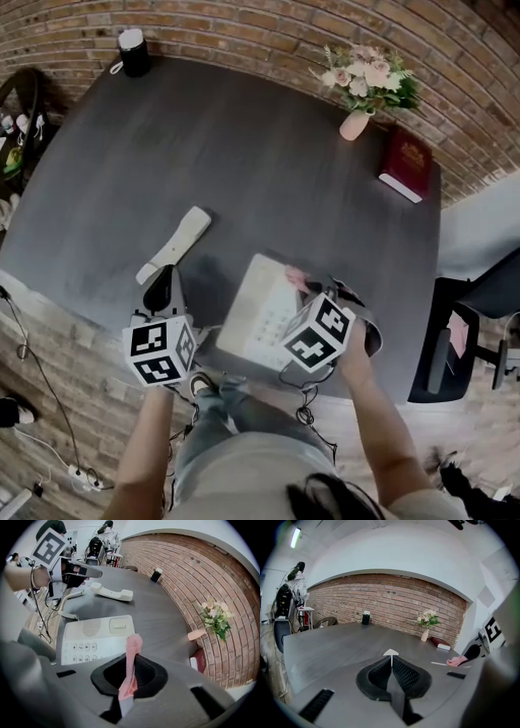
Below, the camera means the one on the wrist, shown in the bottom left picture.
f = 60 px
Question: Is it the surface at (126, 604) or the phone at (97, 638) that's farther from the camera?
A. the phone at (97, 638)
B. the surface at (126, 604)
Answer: B. the surface at (126, 604)

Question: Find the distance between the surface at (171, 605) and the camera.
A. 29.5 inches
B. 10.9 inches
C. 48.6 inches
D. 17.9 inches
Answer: D. 17.9 inches

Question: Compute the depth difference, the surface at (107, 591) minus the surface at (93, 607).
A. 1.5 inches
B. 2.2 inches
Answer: A. 1.5 inches

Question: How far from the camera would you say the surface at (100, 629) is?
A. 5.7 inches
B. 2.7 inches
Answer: A. 5.7 inches

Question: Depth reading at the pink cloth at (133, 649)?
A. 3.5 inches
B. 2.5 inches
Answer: A. 3.5 inches

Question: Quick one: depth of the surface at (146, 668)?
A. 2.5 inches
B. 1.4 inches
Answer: A. 2.5 inches

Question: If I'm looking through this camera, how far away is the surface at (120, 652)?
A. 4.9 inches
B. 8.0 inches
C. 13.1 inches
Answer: A. 4.9 inches

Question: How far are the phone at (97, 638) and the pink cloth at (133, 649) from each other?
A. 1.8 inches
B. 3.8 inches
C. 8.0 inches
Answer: B. 3.8 inches

